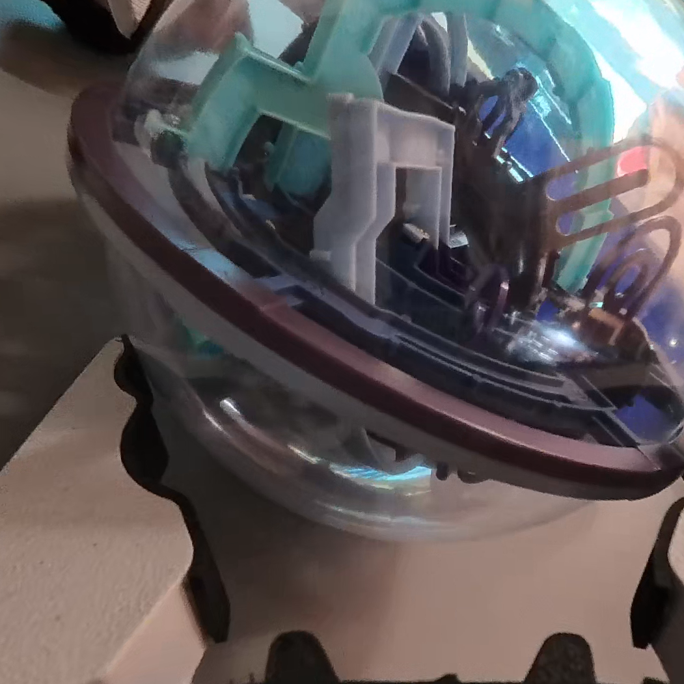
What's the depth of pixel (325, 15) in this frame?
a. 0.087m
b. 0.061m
a
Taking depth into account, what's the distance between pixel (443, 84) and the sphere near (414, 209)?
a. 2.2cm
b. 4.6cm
a
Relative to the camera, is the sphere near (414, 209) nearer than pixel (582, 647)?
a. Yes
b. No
b
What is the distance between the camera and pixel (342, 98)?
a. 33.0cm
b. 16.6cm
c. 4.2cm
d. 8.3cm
d
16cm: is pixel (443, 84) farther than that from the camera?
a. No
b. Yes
a
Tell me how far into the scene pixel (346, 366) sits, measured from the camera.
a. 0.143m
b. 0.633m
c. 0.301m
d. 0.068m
d
